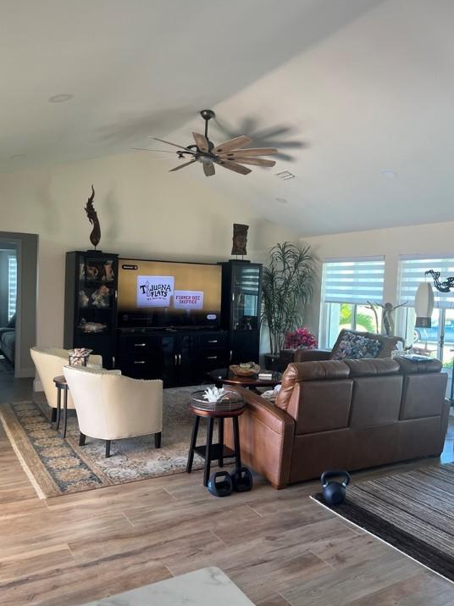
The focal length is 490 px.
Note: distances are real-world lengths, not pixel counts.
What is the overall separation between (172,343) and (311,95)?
152 inches

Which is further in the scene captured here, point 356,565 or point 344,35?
point 344,35

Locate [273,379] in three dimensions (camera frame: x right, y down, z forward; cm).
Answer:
(47, 78, 495)

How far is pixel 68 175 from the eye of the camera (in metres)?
6.71

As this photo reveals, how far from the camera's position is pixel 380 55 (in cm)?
372

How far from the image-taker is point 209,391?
3770 millimetres

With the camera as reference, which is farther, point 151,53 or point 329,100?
point 329,100

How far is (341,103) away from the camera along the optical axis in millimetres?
4537

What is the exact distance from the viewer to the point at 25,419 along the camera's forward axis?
17.1 ft

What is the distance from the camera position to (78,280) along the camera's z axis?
6.44m

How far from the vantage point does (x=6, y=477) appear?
374 centimetres

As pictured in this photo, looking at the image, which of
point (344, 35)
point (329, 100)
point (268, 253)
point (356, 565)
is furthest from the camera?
point (268, 253)

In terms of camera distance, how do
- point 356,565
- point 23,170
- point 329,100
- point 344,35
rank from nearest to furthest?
point 356,565, point 344,35, point 329,100, point 23,170

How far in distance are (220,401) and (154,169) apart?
470 cm

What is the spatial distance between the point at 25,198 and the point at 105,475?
414 cm

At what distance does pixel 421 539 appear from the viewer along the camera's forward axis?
118 inches

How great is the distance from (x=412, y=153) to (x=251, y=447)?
3293 millimetres

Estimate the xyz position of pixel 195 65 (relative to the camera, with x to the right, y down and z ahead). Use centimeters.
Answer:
(-24, -176, 365)

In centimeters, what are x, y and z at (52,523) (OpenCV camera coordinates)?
(-111, 139, 308)

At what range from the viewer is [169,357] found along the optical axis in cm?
701

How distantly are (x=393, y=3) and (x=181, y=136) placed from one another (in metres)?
3.60

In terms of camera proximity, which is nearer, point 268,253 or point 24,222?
point 24,222

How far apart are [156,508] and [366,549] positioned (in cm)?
137
